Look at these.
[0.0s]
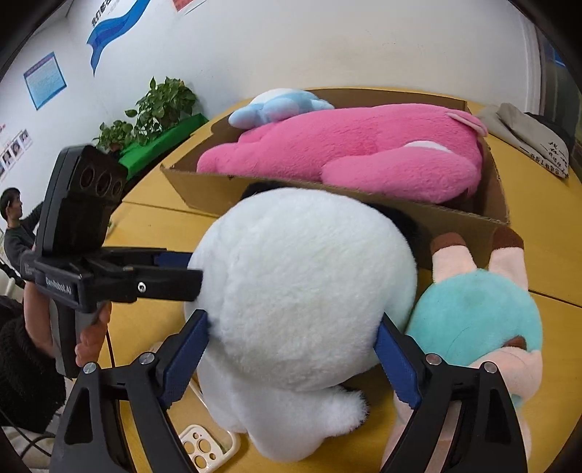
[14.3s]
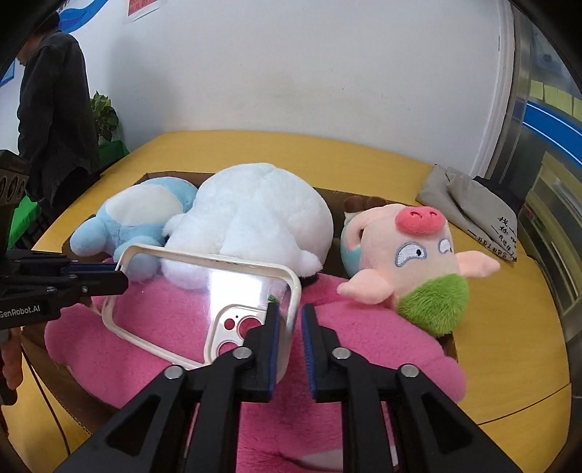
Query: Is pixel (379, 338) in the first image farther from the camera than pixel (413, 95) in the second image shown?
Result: no
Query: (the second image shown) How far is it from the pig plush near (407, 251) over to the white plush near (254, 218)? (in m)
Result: 0.116
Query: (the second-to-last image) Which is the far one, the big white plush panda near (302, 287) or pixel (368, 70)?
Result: pixel (368, 70)
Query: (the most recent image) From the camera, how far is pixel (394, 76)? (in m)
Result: 0.491
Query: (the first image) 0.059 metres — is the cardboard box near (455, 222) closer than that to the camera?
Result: no
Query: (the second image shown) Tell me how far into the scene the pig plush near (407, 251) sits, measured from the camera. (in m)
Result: 0.150
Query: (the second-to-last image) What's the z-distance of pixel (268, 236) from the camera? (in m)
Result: 0.112
